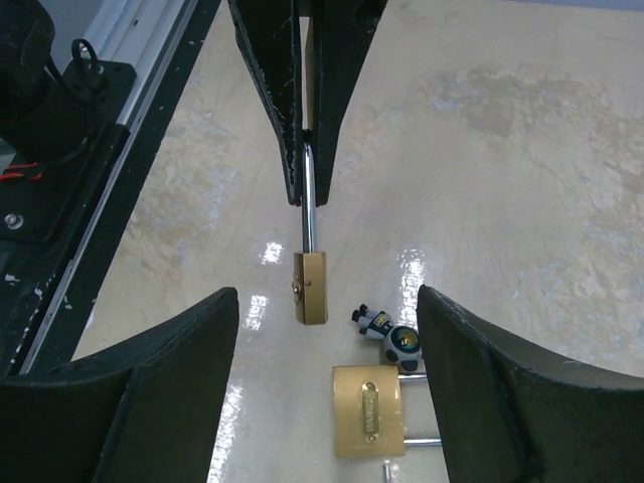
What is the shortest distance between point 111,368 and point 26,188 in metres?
0.357

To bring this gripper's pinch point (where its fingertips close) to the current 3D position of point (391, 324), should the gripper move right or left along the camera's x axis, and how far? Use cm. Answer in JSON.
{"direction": "right", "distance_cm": 4.5}

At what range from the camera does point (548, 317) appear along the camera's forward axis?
11.48 inches

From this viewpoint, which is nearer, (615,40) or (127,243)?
(127,243)

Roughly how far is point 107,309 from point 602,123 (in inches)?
17.94

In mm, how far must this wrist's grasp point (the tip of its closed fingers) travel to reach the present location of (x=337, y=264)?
166

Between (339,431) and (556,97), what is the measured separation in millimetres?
353

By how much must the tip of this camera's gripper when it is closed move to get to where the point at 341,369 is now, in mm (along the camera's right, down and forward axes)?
(9, 66, 122)

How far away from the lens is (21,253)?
1.072 feet

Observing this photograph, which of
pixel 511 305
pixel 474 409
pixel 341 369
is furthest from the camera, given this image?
pixel 511 305

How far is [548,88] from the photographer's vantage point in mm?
374

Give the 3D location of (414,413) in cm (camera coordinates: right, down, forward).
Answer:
(5.8, 11.4, 27.1)

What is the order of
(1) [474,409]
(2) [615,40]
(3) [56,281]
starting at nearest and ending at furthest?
(1) [474,409]
(3) [56,281]
(2) [615,40]

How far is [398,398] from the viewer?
0.261m

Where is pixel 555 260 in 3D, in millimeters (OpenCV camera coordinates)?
(177, 10, 308)

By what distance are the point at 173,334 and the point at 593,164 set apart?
0.373 meters

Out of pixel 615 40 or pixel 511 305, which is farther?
pixel 615 40

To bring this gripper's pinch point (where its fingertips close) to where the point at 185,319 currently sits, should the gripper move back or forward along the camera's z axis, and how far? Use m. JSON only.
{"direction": "back", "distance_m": 0.042}

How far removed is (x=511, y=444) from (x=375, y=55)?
1.318ft

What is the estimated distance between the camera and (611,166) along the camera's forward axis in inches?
13.32

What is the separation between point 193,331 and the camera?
0.099 meters

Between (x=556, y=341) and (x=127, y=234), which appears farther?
(x=127, y=234)

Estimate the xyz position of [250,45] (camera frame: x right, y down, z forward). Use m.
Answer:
(-0.024, -0.059, 0.116)

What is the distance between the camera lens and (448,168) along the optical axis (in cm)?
34.5

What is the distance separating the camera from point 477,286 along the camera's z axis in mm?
303

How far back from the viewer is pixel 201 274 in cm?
31.7

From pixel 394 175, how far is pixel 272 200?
4.27 inches
